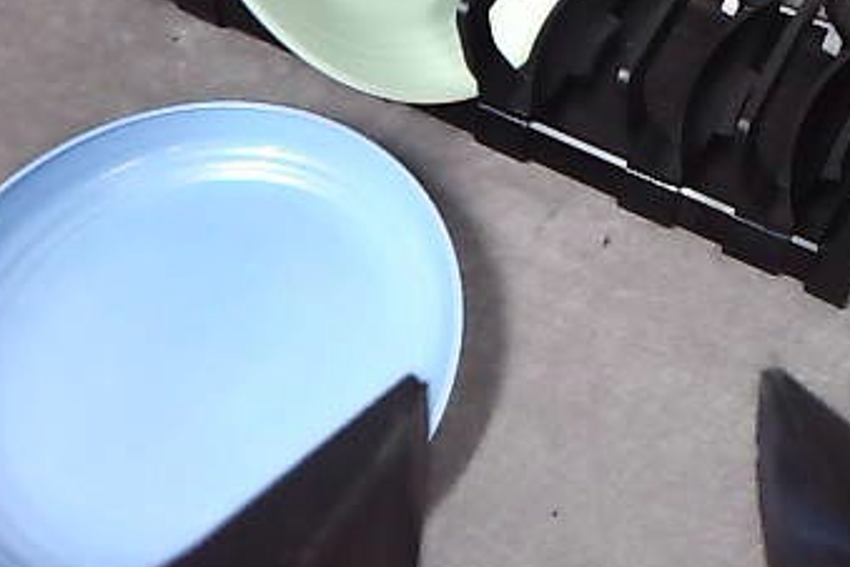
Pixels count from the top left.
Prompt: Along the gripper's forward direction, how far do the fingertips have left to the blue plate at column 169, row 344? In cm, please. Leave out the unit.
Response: 25.7

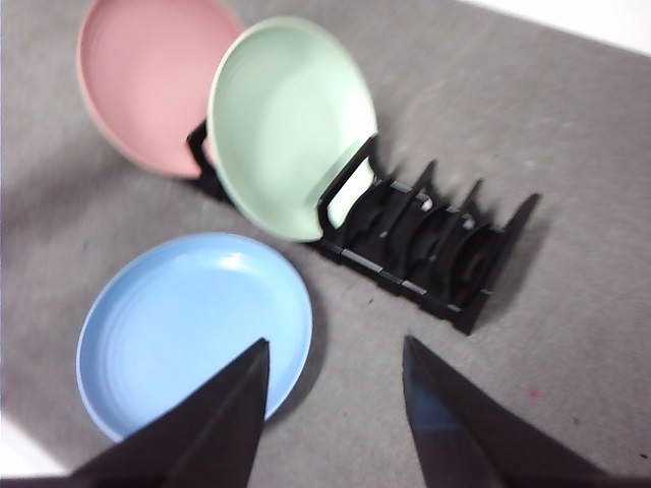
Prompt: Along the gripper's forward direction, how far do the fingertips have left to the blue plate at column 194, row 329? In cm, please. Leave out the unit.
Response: 26.0

